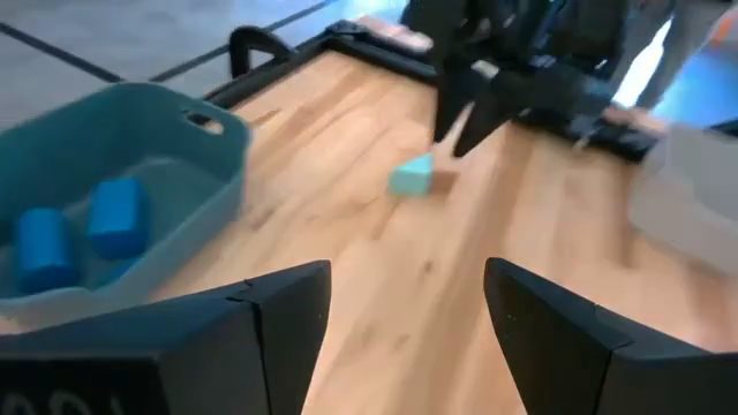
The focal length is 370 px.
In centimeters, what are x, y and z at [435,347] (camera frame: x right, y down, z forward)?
(4.8, 10.5, 28.9)

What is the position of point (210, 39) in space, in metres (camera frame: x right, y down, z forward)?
(-1.059, -1.121, 2.420)

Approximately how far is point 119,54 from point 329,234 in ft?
8.055

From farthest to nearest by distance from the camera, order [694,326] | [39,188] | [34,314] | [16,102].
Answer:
[16,102], [694,326], [39,188], [34,314]

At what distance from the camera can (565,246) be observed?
0.387 meters

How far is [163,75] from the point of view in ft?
6.722

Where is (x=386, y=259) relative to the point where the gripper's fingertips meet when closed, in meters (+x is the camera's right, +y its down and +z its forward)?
(0.003, 0.025, 0.230)

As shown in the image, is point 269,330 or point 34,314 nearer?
point 269,330

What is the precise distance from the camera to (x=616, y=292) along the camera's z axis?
35.5 centimetres

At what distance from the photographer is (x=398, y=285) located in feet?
1.059

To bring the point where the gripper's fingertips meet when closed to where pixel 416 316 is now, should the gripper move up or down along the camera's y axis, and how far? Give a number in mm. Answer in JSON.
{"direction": "down", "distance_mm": 67}

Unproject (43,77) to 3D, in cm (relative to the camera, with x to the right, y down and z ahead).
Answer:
(-166.6, -67.6, 187.0)

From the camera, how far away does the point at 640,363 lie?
0.052 meters

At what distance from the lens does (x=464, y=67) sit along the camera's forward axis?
30.8 centimetres

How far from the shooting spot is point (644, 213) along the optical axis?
0.402m

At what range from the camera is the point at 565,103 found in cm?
22.7

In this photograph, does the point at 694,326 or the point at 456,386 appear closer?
the point at 456,386

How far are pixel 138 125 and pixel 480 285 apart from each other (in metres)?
0.351

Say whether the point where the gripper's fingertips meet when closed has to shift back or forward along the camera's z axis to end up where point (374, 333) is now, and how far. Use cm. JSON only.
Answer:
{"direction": "forward", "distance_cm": 17.9}

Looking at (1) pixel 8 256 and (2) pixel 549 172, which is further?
(2) pixel 549 172

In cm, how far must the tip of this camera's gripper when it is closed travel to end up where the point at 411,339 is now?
19.9

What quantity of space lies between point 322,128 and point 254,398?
430 mm

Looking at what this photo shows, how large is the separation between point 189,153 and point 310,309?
334 millimetres

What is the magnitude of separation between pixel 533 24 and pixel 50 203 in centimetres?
40.0

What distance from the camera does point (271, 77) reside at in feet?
1.690

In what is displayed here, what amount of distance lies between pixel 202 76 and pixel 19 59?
91.0 centimetres

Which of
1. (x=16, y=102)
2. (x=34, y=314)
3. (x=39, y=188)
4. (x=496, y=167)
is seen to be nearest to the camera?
(x=34, y=314)
